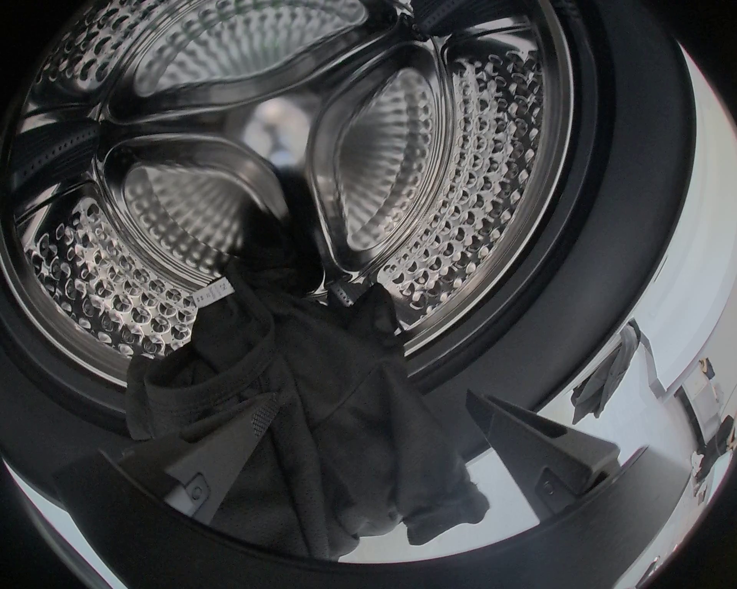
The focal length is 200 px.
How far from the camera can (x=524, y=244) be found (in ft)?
0.686

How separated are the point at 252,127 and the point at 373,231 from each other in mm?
227

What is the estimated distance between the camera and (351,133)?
0.670 feet

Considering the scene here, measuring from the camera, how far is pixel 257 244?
0.252 meters

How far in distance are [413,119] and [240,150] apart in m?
0.237

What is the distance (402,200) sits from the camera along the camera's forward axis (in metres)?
0.313

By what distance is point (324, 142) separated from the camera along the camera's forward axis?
0.623ft

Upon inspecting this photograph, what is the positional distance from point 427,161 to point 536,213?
18.0 cm

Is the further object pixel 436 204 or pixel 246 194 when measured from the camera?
pixel 436 204

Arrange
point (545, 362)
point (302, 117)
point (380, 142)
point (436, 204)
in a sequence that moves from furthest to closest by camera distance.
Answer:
point (436, 204), point (380, 142), point (545, 362), point (302, 117)

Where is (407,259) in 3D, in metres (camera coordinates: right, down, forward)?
(0.062, -0.055, 0.315)

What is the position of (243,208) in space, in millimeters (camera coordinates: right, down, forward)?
(-158, -109, 215)

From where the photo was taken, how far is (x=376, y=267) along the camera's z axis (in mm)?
343

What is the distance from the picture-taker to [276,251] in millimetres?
268

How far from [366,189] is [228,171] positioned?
18.5cm

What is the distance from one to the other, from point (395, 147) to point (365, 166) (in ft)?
0.205

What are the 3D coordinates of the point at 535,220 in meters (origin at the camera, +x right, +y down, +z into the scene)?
(0.211, -0.094, 0.197)

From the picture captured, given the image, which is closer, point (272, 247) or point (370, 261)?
point (272, 247)

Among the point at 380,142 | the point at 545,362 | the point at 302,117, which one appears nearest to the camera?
the point at 302,117

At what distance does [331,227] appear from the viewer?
0.269m

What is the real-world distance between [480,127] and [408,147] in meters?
0.111

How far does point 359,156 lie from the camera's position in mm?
235

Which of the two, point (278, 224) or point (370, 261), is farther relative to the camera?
point (370, 261)
